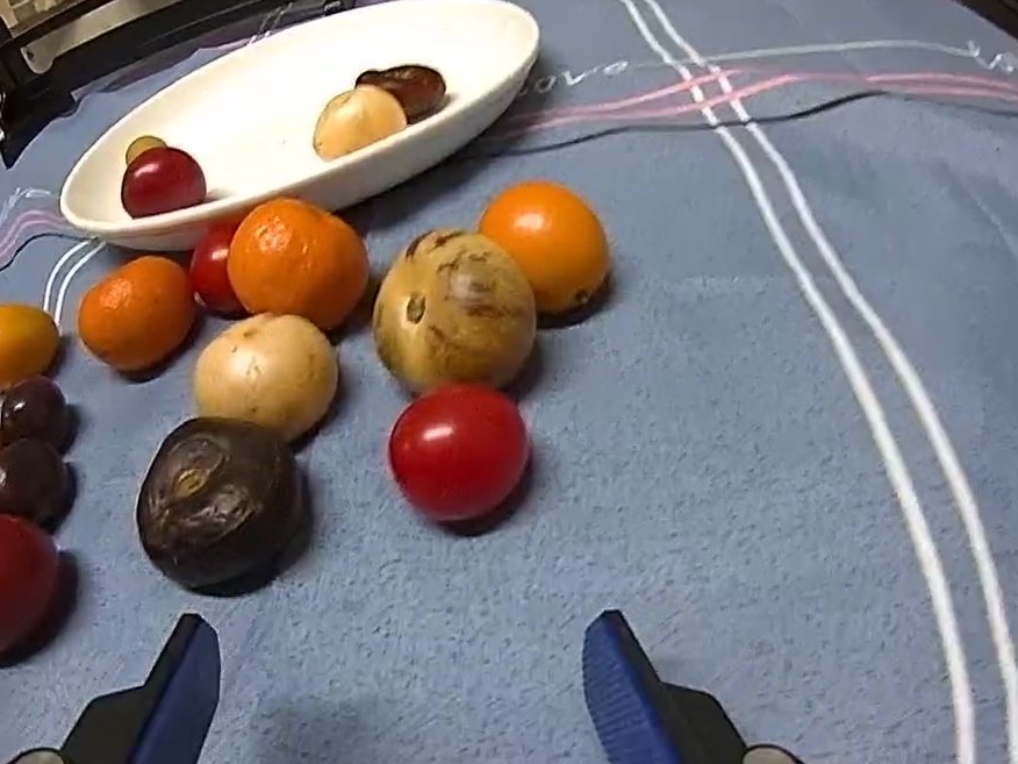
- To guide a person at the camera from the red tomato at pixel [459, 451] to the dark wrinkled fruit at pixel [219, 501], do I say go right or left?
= left
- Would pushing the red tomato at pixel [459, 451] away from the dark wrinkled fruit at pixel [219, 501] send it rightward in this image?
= yes
